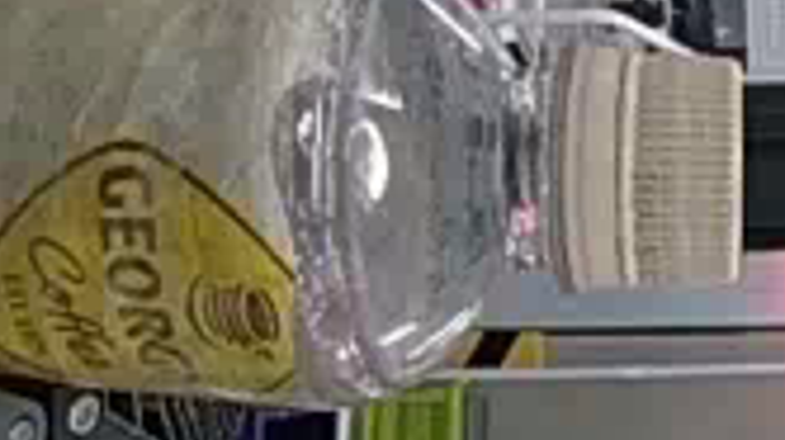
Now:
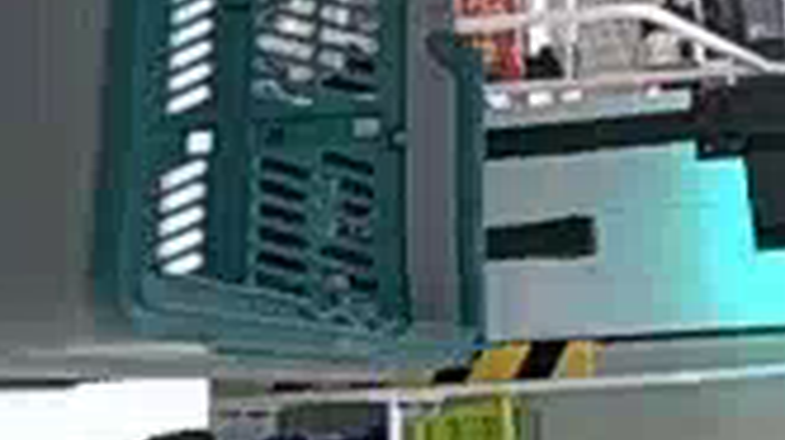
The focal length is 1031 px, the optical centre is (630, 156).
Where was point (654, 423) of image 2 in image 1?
[600, 415]
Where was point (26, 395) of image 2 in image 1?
hidden
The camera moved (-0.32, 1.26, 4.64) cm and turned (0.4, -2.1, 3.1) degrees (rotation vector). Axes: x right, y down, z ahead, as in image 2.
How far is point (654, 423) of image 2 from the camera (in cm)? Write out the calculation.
In image 1: (600, 415)
Lens distortion: small
Corrected for the turn = (600, 415) rotated by (-0.4, 2.1, -3.1) degrees = (652, 423)
Parallax in x = 652 - 654 = -2 px, too small to triangulate
Estimated depth ≈ 220.1 cm
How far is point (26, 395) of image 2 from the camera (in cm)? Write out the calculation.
In image 1: hidden, so can't triangulate
Estimated depth ≈ 54.4 cm
